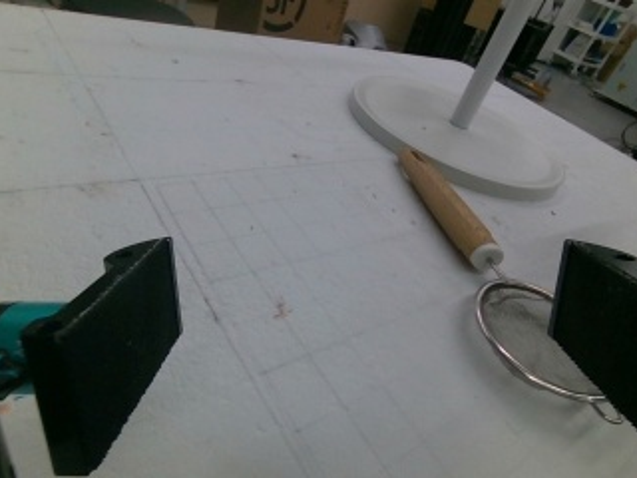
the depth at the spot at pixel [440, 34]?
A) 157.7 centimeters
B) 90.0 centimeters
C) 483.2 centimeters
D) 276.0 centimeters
D
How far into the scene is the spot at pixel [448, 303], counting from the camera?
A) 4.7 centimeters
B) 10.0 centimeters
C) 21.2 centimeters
C
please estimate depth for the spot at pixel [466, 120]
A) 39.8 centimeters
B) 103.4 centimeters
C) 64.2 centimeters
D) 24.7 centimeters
A
